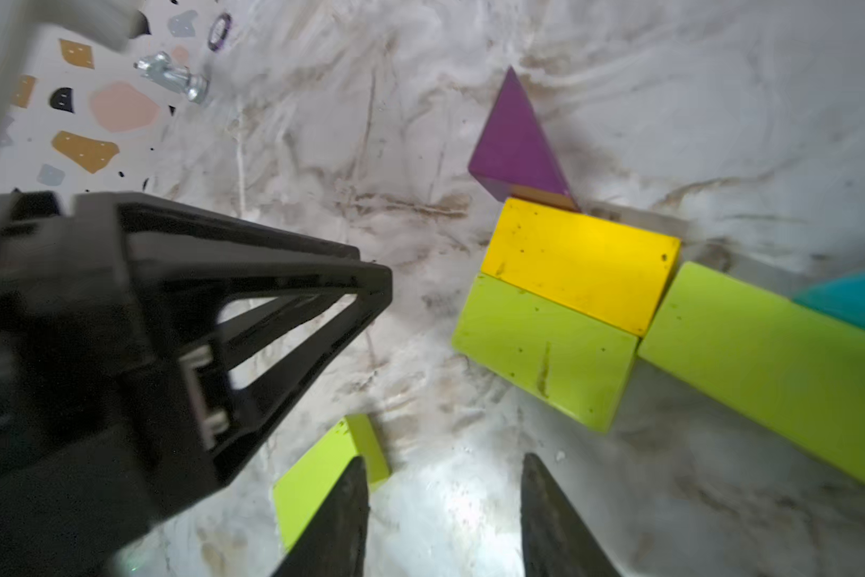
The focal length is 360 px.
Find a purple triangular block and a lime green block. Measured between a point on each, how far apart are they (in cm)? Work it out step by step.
Purple triangular block: pixel (513, 163), depth ≈ 12.4 cm
Lime green block: pixel (860, 398), depth ≈ 8.0 cm
Offset in the image plane ≈ 9.3 cm
Depth offset = 12.4 - 8.0 = 4.4 cm
Distance = sqrt(offset in the image plane^2 + depth offset^2) = sqrt(9.3^2 + 4.4^2) = 10.3 cm
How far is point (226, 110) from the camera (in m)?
0.336
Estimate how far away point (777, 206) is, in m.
0.106
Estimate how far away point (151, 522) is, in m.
0.071
